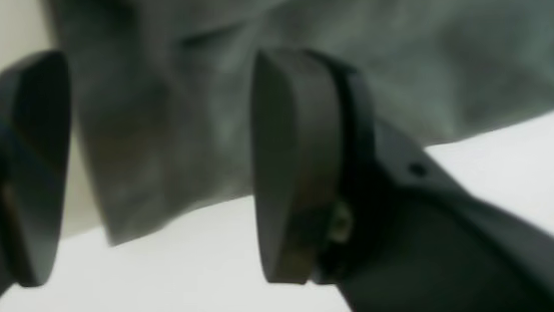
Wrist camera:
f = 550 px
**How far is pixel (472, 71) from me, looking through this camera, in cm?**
18.8 centimetres

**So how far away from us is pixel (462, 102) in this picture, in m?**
0.189 metres

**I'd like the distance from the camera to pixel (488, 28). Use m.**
0.186 metres

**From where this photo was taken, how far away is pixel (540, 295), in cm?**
6.5 centimetres

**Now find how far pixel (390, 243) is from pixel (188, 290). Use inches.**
3.9 inches

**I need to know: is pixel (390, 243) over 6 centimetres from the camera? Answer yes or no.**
yes

